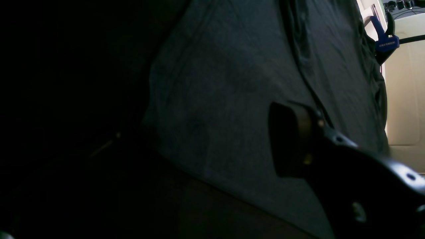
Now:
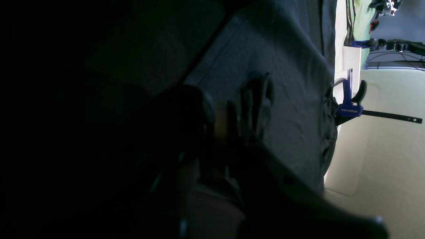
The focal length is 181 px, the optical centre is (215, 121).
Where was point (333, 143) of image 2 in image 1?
[382, 85]
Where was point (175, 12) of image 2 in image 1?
out of view
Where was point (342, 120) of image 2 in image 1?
[384, 58]
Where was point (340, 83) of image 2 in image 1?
[369, 21]
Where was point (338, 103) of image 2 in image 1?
[374, 40]
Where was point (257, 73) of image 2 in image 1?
out of view
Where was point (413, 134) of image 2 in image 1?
out of view
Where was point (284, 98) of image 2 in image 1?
[317, 12]
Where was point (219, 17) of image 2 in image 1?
out of view
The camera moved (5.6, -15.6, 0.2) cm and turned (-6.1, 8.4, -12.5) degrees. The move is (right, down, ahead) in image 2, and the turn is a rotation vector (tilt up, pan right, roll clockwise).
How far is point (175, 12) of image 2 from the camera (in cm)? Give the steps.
Same point in image 1: out of view, so can't triangulate
Depth ≈ 15.0 cm
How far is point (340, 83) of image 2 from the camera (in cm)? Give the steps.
Same point in image 1: (369, 21)
Lens distortion: small
Corrected for the turn = (369, 21) rotated by (6.1, -8.4, 12.5) degrees = (353, 39)
Parallax in y = 39 - 83 = -44 px
Pixels from centre = 39 - 121 = -82 px
Depth = (focal length · move down - pixels from centre · move ahead) / parallax = (181 · (-15.6) - (-82) · 0.2) / (-44) = (-2823.6 - (-16.4)) / (-44) = -2807.2 / (-44) = 63.8 cm
